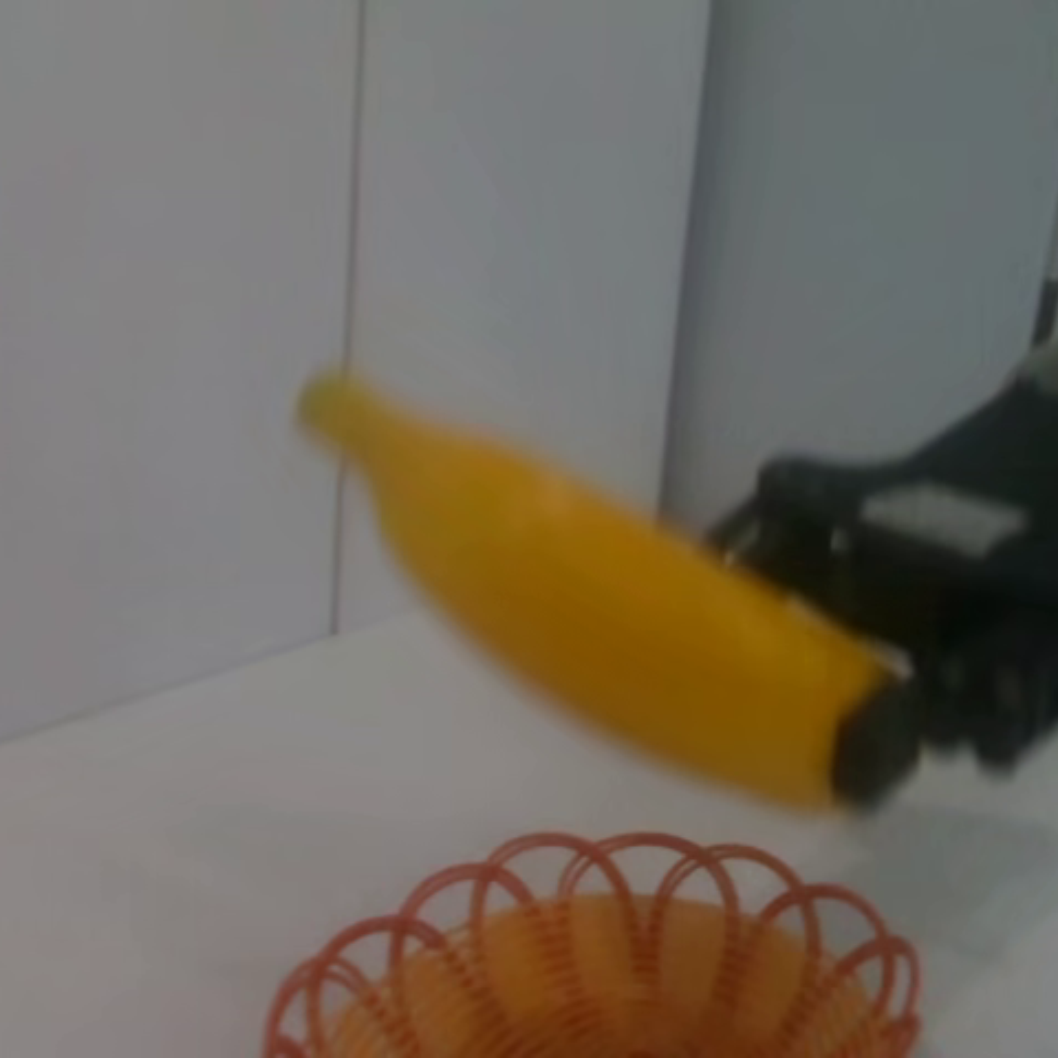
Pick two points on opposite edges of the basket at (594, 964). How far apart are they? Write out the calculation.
Physical size ~ 14.0 cm
Edge pixels: (327, 946), (911, 946)
Size in pixels = 911 - 327 = 584 px
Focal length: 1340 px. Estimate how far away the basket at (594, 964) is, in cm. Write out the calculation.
Depth = focal length * physical size / size in pixels = 1340 * 14.0 / 584 = 32.1 cm
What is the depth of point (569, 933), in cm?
35.8
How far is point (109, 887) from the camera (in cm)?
43.0
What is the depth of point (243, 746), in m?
0.55
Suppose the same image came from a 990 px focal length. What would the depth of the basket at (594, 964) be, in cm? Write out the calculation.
Depth = focal length * physical size / size in pixels = 990 * 14.0 / 584 = 23.7 cm
